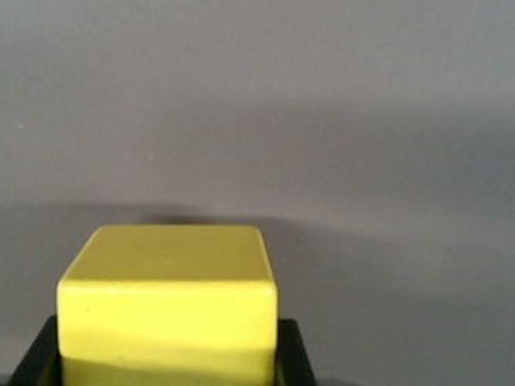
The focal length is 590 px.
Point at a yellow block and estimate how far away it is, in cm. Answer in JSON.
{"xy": [169, 309], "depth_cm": 13.5}
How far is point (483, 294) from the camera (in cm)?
21.2
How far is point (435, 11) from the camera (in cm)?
19.3
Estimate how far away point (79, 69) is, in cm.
19.9
